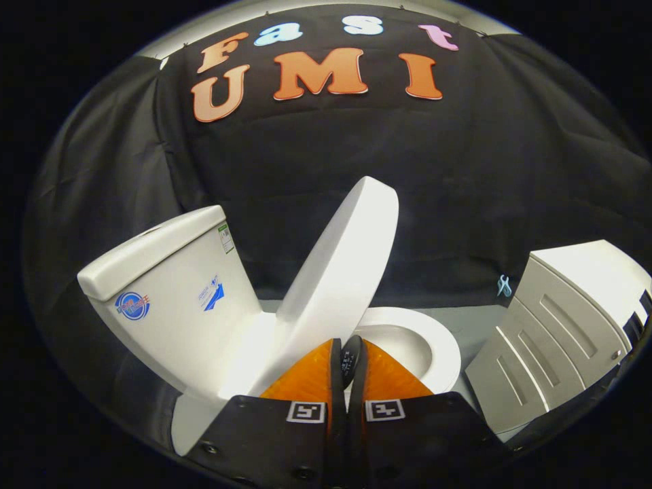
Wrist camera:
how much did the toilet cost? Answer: Can't tell from the photo.
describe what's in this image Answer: A fisheye view over a gripper with orange fingers shows a white toilet with its lid partly raised, a white drawer unit on the right, and a black curtain behind with colorful letters reading "Fast UMI".
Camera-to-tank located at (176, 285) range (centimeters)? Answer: 29.4 cm
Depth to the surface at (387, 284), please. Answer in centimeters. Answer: 110.3 cm
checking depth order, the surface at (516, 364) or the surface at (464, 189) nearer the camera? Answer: The surface at (516, 364)
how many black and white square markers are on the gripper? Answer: There are two square markers on the gripper.
